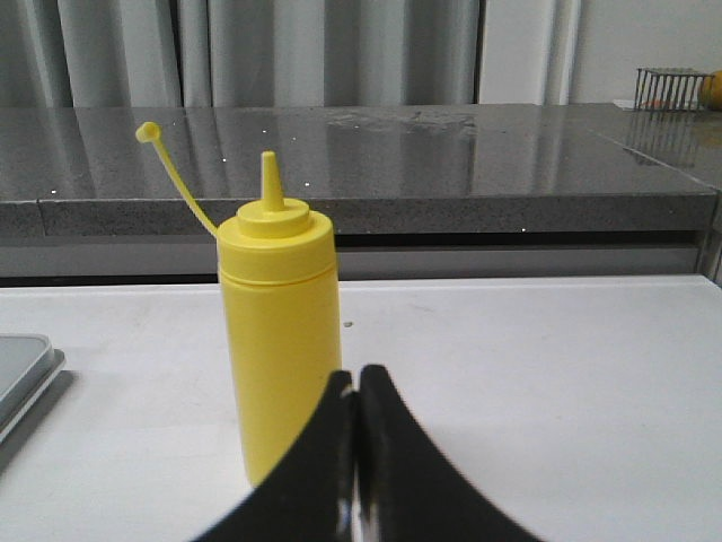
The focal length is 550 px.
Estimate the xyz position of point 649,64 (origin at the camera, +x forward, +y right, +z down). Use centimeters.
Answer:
(108.5, 55.2, -37.8)

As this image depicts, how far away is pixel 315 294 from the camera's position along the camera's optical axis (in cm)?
27.7

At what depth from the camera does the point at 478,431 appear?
36.9cm

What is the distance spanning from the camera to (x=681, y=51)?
1.076m

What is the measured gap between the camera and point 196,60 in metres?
1.112

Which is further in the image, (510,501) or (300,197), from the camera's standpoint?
(300,197)

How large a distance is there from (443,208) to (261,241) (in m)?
0.308

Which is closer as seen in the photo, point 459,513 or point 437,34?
point 459,513

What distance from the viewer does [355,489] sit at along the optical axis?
104mm

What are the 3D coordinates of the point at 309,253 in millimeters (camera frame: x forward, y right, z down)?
(269, -27, -3)

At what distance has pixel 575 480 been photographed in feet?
1.073

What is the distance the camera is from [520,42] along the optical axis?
108.1 centimetres

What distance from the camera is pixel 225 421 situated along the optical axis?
0.383 m

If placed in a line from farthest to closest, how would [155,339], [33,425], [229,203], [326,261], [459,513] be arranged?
1. [229,203]
2. [155,339]
3. [33,425]
4. [326,261]
5. [459,513]

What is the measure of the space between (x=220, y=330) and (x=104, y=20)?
2.957ft

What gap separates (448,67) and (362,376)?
1.133 m

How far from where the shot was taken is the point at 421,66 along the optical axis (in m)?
1.168

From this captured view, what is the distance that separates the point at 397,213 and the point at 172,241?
9.39 inches

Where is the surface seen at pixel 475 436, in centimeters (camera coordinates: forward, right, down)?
(36.4, 7.2, 11.6)

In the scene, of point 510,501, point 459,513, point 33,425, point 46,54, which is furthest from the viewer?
point 46,54

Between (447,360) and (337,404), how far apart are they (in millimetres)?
359

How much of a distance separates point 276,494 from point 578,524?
282mm

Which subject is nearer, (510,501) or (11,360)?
(510,501)
